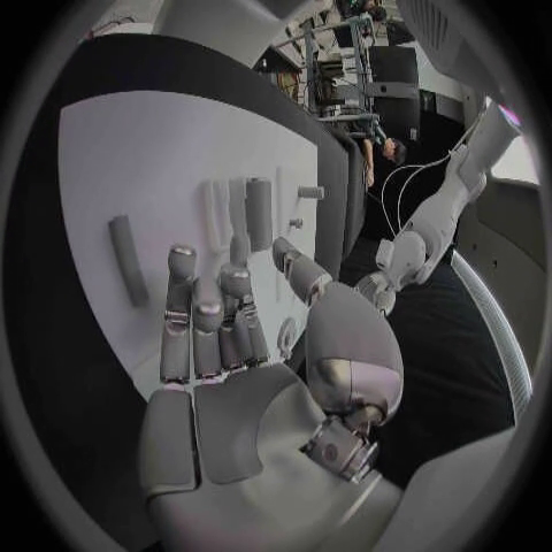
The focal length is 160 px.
What depth does the camera see the surface at (165, 234) at? (in millimetres) Just the number. Answer: 103
depth of the surface at (146, 390)
(in millimetres) Just the number. Answer: 102
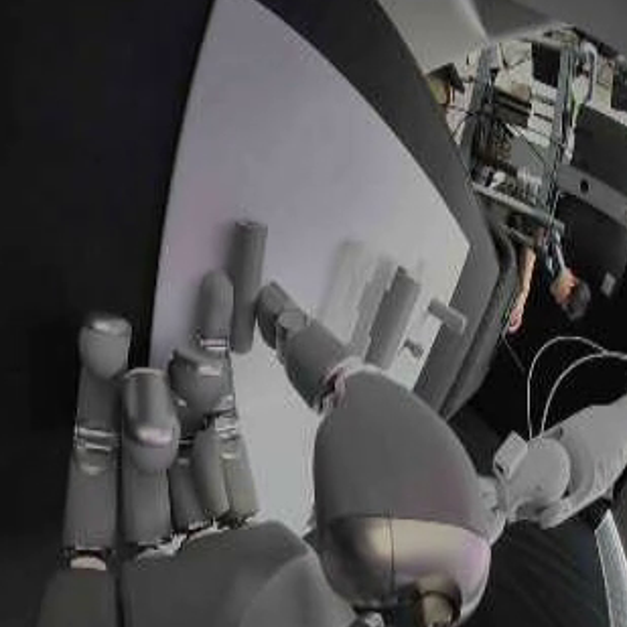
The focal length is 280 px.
What depth does the camera see the surface at (201, 222) at? (in millimetres) Just the number. Answer: 104
depth of the surface at (301, 439)
(in millimetres) Just the number. Answer: 221
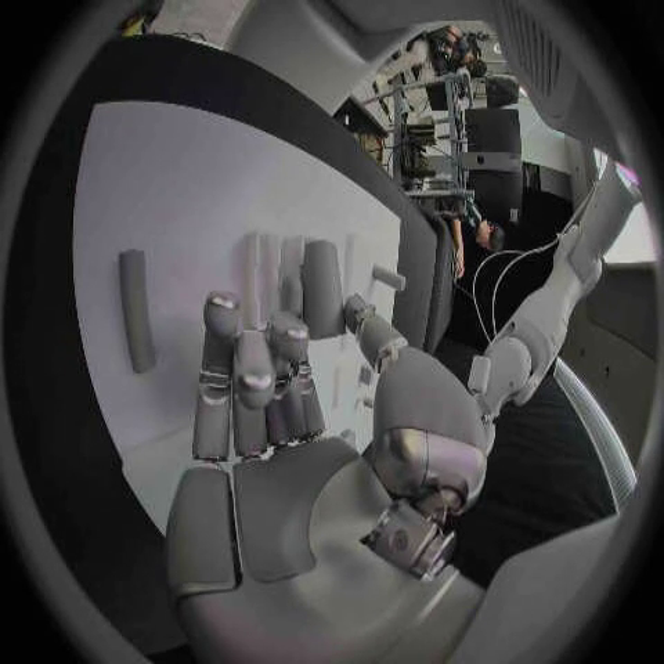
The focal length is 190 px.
What depth does the camera see the surface at (419, 313) at? (in millimetres) Just the number. Answer: 524
depth of the surface at (176, 198)
(in millimetres) Just the number. Answer: 74
